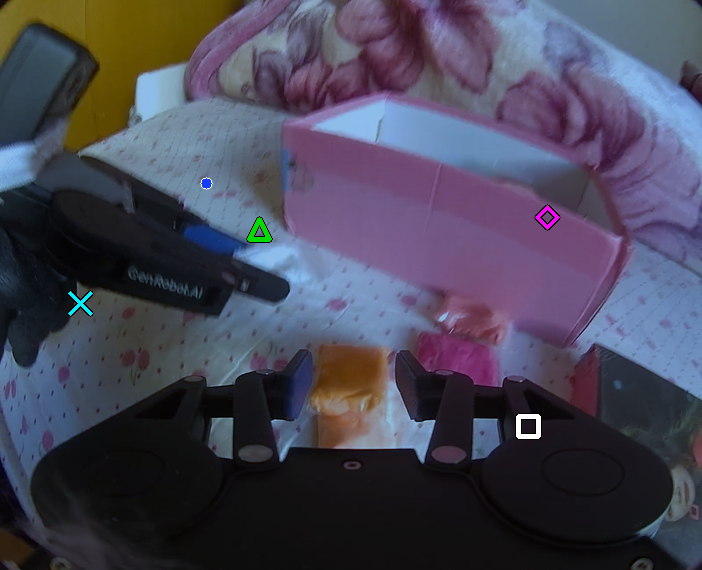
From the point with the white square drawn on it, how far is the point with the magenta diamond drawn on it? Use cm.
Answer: 15.6 cm.
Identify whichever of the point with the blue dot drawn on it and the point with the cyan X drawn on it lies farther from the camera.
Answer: The point with the blue dot drawn on it.
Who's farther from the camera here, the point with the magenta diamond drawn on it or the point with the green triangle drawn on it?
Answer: The point with the green triangle drawn on it.
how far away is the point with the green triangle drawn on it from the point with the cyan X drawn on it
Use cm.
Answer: 18.4 cm.
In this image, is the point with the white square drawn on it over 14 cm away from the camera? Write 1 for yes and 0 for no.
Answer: 0
